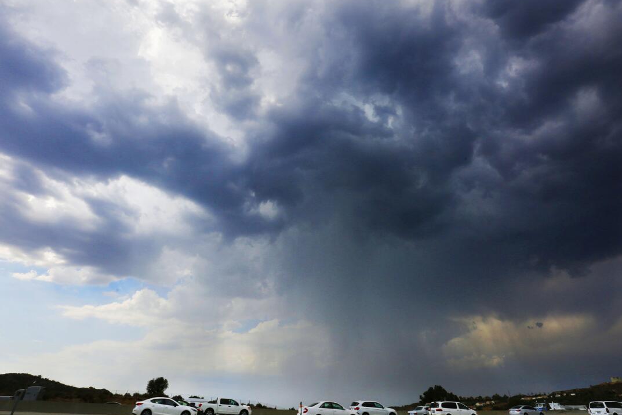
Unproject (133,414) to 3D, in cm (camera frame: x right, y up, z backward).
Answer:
(-1746, -2026, -4168)

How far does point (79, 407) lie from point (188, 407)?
14.8m

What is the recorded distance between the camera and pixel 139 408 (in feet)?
115

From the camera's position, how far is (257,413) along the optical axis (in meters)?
48.4

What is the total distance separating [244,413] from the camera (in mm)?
44935

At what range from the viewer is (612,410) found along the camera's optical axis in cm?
4273

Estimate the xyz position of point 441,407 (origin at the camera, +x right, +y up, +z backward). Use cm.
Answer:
(1354, -2063, -4404)

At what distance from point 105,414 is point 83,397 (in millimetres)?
42622

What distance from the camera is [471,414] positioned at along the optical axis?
44379mm

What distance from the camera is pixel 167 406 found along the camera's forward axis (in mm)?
35692

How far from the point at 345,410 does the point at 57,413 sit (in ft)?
90.0

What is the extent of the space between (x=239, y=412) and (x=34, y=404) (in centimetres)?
1917

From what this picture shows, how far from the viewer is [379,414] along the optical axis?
40.8 metres

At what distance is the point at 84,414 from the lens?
4227 centimetres

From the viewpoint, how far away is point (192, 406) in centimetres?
4292

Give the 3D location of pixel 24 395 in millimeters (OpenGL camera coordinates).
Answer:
(-13208, -8642, -19569)
